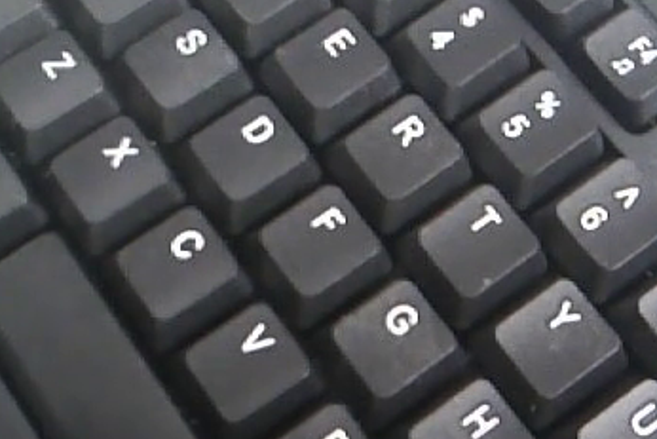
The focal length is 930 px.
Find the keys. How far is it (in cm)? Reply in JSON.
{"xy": [386, 202], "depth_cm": 14.0}
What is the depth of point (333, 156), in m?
0.144
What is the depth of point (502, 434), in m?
0.130
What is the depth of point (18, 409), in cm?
13.6
